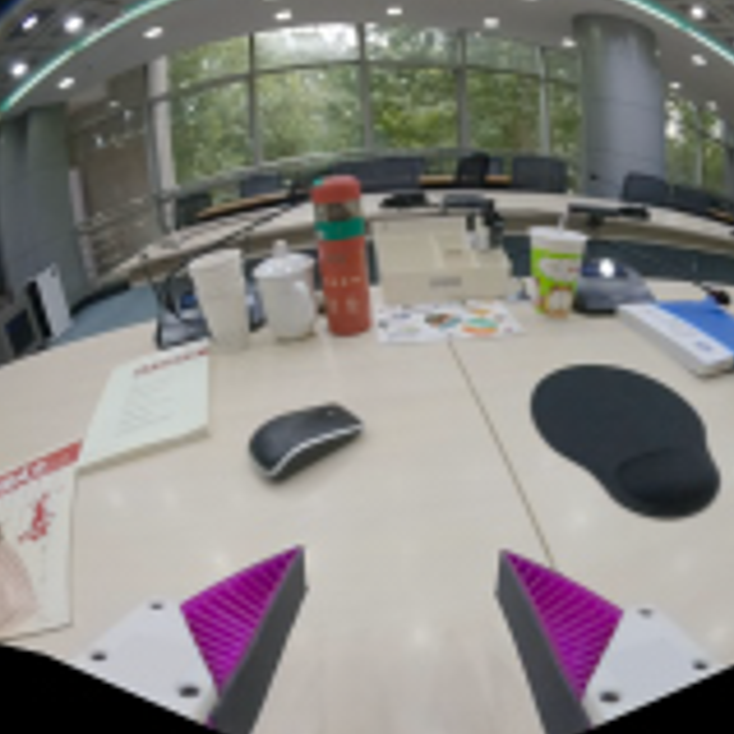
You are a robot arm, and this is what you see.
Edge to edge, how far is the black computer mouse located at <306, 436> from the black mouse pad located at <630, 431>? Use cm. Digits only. 16.7
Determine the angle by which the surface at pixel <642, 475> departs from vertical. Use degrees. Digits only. 82
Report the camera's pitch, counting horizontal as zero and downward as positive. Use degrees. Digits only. 30
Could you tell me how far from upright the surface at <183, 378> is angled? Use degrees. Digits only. 89
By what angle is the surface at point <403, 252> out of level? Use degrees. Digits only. 35
